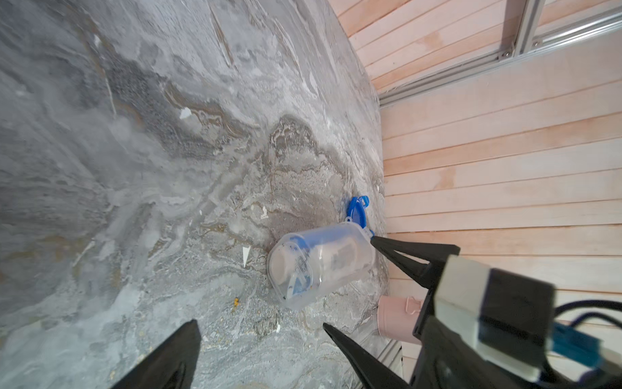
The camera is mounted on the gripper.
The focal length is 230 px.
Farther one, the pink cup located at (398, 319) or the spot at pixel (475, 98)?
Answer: The spot at pixel (475, 98).
